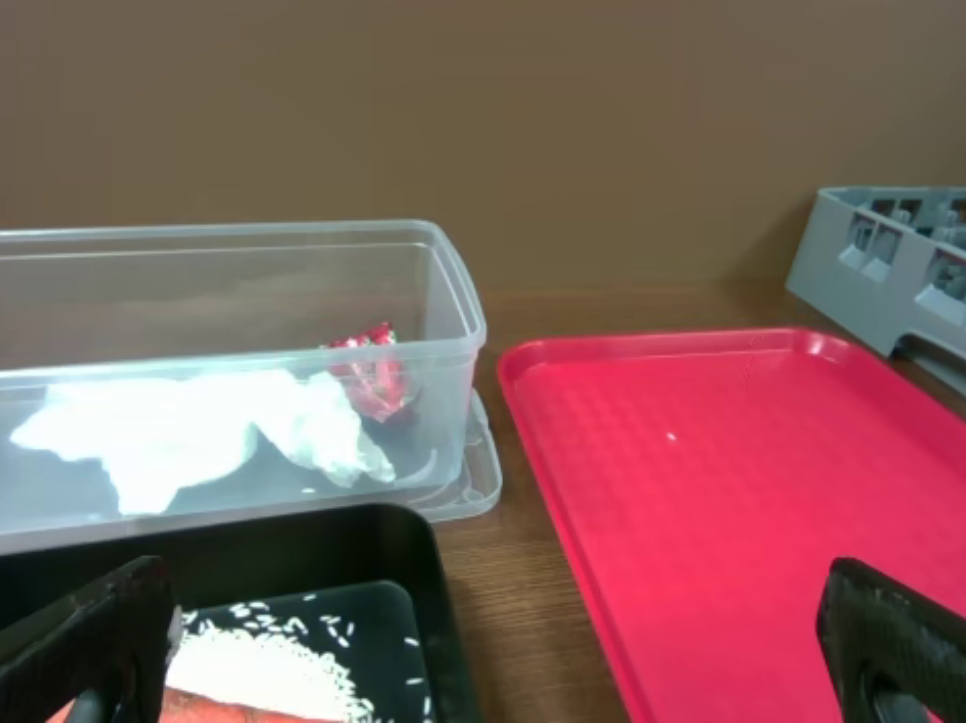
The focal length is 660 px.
How far ahead, along the approach direction, is the red wrapper @ (376,389) from the gripper fingers? Answer in centimetres. Just the number.
Answer:
20.4
Does the red wrapper @ (376,389) appear on the left or right relative to the tool tip?
Answer:
left
